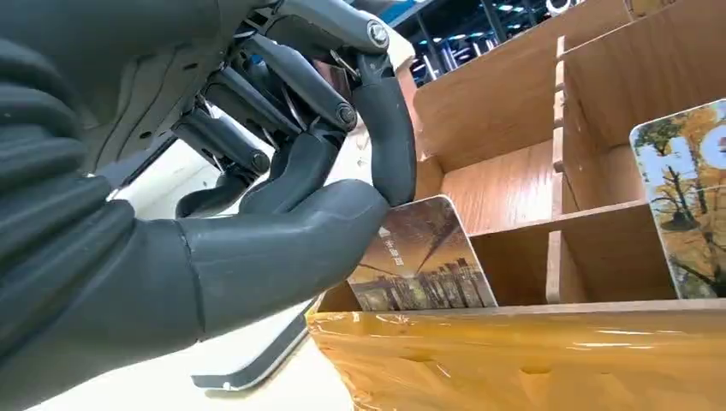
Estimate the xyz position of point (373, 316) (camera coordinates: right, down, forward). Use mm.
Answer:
(2, 40, 134)

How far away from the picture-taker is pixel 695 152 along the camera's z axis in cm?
9.4

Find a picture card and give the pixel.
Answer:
(421,258)

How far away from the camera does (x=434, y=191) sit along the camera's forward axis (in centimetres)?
25.5

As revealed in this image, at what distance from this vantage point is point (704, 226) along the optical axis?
0.093 meters

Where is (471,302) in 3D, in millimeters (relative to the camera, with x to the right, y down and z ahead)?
(33, 31, 120)

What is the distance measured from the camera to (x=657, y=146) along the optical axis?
0.098 meters

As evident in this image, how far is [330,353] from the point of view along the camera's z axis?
0.155m

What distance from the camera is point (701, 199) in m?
0.093

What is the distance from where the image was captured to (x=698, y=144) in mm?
94

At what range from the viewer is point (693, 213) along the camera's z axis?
0.094m
